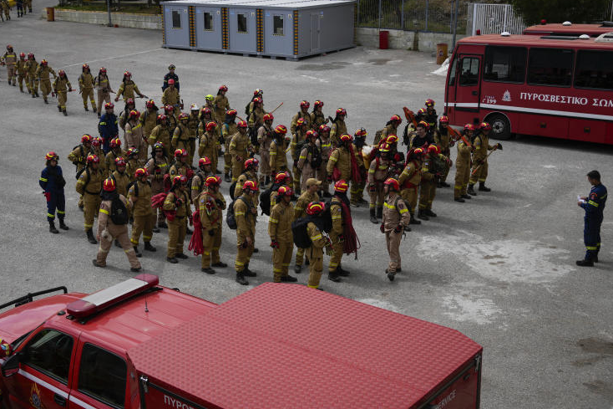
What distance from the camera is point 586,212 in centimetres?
1227

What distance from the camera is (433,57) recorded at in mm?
33989

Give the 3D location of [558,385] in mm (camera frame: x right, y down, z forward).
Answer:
(3094, 2231, 8855)

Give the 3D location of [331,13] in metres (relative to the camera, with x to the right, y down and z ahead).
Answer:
(1.20, -9.34, 34.60)

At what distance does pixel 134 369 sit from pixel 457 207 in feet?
36.4

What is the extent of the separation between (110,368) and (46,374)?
0.97 meters

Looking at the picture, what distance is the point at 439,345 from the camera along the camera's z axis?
5788 mm

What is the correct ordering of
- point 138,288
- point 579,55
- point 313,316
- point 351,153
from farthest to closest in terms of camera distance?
point 579,55 → point 351,153 → point 138,288 → point 313,316

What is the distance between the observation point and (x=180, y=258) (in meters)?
12.9

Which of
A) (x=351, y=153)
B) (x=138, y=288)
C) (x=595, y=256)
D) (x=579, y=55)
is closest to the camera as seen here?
(x=138, y=288)

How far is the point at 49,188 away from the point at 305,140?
19.2 feet

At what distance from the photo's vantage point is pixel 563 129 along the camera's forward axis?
1992 centimetres

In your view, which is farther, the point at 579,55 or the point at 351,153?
the point at 579,55

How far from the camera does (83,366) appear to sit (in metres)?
6.68

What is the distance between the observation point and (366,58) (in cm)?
3404

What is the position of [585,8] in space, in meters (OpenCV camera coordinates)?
(11.03, -7.75, 28.52)

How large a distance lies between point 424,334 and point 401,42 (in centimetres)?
3165

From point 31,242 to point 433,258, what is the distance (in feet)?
24.8

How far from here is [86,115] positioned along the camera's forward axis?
23.6 metres

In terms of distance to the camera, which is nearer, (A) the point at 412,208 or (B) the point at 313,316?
(B) the point at 313,316

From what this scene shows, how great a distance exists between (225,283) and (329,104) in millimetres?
13987

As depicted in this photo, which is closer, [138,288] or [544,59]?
[138,288]

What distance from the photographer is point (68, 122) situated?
73.9ft
